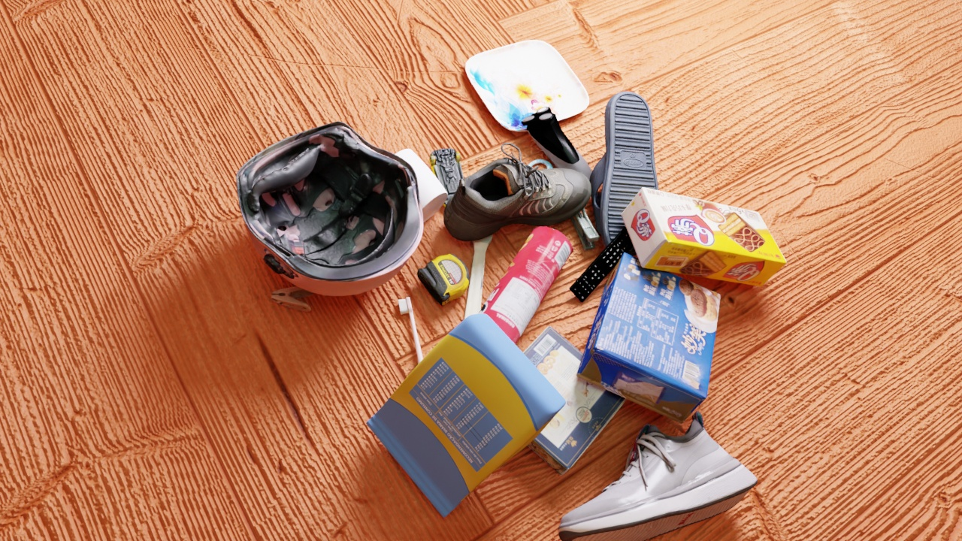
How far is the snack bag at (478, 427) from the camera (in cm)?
83.8
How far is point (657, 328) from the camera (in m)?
0.917
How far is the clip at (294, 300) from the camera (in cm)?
95.6
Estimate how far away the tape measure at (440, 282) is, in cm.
99.3
